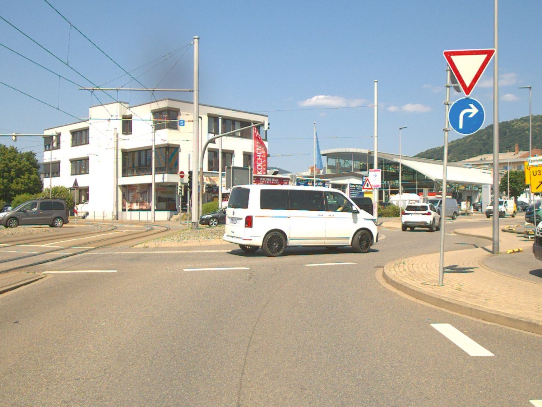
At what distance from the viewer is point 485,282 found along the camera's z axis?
997 centimetres

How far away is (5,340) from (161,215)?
52.0 meters

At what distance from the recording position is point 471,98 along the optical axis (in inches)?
379

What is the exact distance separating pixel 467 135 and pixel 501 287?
245 cm

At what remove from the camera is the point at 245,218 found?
52.6ft

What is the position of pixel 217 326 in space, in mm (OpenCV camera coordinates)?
(-675, 1474, 7330)

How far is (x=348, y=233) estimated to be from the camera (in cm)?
1736

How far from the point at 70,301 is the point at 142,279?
2.59 meters

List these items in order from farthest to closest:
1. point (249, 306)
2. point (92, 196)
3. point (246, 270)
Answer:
point (92, 196) > point (246, 270) > point (249, 306)

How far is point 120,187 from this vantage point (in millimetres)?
61714

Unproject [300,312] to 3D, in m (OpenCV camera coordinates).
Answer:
(0.42, 1.46, 8.21)

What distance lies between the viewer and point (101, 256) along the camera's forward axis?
56.0 feet

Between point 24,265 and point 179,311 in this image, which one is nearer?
point 179,311

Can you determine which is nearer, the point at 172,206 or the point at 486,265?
the point at 486,265

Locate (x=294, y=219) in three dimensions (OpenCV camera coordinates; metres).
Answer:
(0.68, 0.45, 16.61)

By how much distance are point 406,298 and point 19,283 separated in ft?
22.8

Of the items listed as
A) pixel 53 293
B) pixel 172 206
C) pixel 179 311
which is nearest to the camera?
pixel 179 311

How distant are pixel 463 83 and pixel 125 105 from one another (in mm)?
56547

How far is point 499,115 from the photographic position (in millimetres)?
15341

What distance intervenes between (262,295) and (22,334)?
393 cm

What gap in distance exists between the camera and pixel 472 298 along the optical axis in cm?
866

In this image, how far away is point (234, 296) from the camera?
9.69 metres

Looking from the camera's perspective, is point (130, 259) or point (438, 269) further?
point (130, 259)
